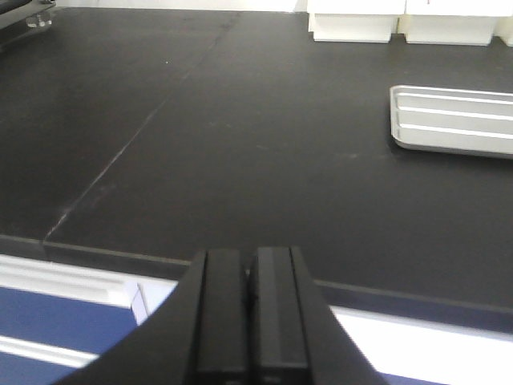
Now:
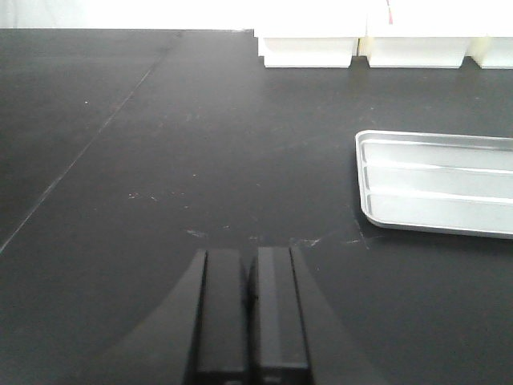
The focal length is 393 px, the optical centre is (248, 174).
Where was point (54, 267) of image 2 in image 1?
[161, 161]
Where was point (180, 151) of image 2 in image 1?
[246, 97]
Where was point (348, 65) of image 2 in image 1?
[387, 40]
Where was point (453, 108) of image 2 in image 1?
[477, 75]
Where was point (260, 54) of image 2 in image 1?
[310, 29]
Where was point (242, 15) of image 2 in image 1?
out of view
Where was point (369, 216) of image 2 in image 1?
[398, 140]
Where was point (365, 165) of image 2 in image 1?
[397, 110]
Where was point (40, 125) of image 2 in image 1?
[133, 77]
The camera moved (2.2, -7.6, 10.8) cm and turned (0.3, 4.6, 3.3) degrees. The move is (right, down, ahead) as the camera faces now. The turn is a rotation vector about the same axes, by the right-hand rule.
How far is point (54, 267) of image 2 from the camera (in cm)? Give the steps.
In image 1: (161, 161)
Lens distortion: small
With the camera's turn undone = (161, 161) rotated by (-0.3, -4.6, -3.3) degrees = (127, 169)
Shift in y = 169 - 267 = -98 px
Pixels from centre = 169 - 174 = -5 px
Depth = (focal length · move down - pixels from centre · move ahead) / shift = (393 · (-7.6) - (-5) · 10.8) / (-98) = (-2986.8 - (-54)) / (-98) = -2932.8 / (-98) = 29.9 cm
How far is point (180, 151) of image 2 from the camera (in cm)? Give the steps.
In image 1: (246, 97)
Lens distortion: small
With the camera's turn undone = (246, 97) rotated by (-0.3, -4.6, -3.3) degrees = (210, 100)
Shift in y = 100 - 151 = -51 px
Pixels from centre = 100 - 174 = -74 px
Depth = (focal length · move down - pixels from centre · move ahead) / shift = (393 · (-7.6) - (-74) · 10.8) / (-51) = (-2986.8 - (-799.2)) / (-51) = -2187.6 / (-51) = 42.9 cm
